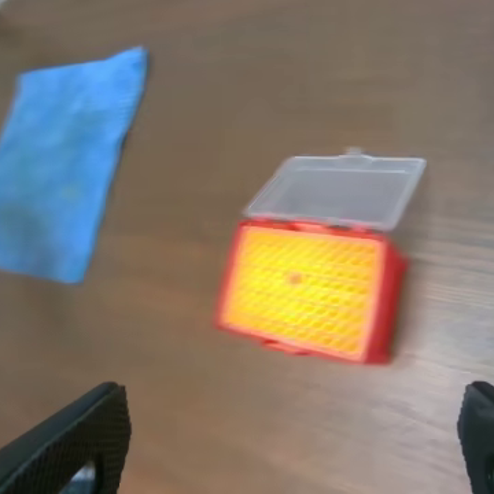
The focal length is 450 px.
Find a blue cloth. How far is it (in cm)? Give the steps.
Pixel: (30, 235)
Edges: (19, 272), (84, 64)
Size in pixels = sqrt((84 - 19)^2 + (272 - 64)^2) = 218 px
Physical size: about 30.4 cm
Distance from the camera = focal length * physical size / size in pixels = 450 * 30.4 / 218 = 62.8 cm
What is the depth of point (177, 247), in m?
0.464
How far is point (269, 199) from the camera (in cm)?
42.1
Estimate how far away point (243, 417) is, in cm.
37.7
